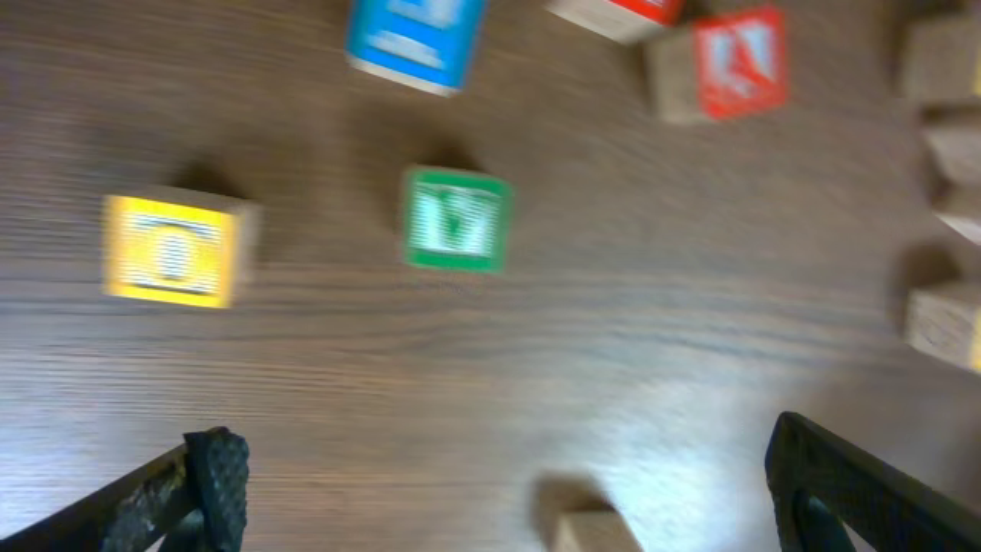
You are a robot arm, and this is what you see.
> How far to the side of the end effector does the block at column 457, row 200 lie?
Left 0.010 m.
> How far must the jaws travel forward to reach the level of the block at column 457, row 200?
~0.082 m.
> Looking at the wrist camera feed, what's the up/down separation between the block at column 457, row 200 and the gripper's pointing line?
Up 0.025 m.
